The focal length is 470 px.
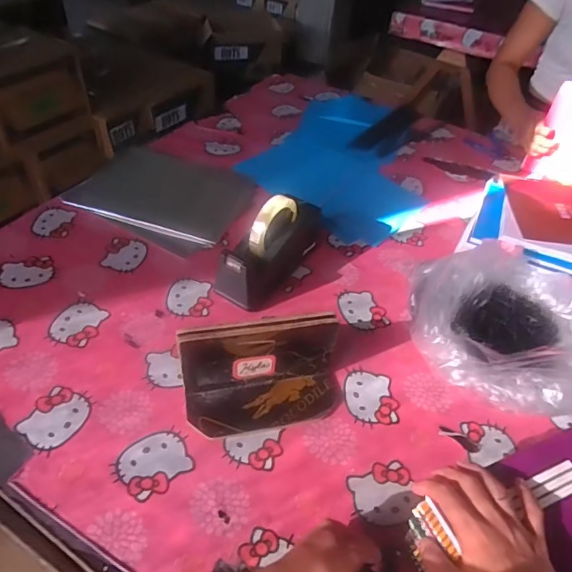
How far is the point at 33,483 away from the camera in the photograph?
1.729ft

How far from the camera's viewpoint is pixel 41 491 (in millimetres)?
522

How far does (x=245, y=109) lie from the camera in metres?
1.261

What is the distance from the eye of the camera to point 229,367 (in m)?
0.589

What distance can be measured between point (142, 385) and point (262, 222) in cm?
29.5

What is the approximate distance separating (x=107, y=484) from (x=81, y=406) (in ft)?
0.378

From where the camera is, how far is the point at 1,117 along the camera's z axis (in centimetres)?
181.6

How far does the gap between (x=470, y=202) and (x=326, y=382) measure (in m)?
0.579

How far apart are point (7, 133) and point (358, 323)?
1.767 metres

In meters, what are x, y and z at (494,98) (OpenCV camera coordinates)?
(0.557, -0.501, 1.248)

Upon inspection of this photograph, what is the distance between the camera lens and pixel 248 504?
0.534 m

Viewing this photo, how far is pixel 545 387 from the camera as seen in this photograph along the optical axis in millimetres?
605

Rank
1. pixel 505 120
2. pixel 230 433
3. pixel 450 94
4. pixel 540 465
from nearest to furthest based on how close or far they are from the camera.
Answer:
pixel 540 465 → pixel 230 433 → pixel 505 120 → pixel 450 94

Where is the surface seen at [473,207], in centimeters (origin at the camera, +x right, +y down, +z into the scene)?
(39.8, -16.6, 99.2)

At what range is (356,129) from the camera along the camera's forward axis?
3.929 feet

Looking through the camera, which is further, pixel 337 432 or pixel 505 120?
pixel 505 120

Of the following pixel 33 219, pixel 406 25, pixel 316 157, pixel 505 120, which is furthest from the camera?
pixel 406 25

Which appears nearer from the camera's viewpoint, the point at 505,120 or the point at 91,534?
the point at 91,534

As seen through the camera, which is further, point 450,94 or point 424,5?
point 450,94

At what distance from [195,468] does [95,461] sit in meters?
0.119

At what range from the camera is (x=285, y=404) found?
2.042 ft

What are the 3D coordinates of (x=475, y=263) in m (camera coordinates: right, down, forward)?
(0.299, -0.036, 0.737)

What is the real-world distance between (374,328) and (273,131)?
667 millimetres
